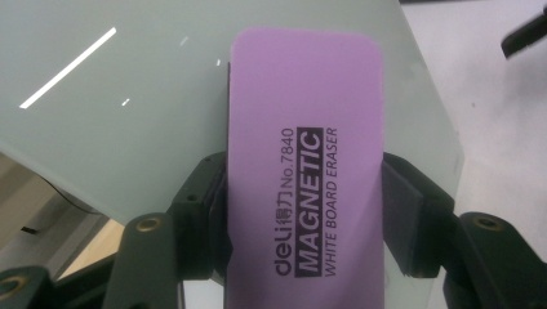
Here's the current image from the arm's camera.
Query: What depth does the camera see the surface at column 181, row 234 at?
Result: 6.7 cm
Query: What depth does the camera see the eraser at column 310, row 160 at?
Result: 7.9 cm
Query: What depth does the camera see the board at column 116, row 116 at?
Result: 9.8 cm
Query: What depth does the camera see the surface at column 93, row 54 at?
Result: 9.4 cm
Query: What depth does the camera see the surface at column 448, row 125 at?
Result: 25.6 cm
